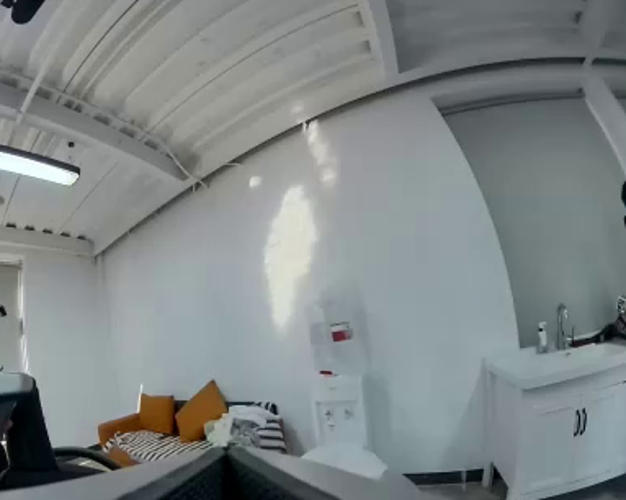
farther from lens, the spot at (x=118, y=144) or the spot at (x=188, y=283) ... the spot at (x=188, y=283)
camera-to-spot at (x=365, y=430) distance ... 1.1 meters
Euclidean distance the spot at (x=108, y=276) to the spot at (x=190, y=420) ... 2.3 meters
the spot at (x=190, y=420) z distance from camera ... 1.5 meters
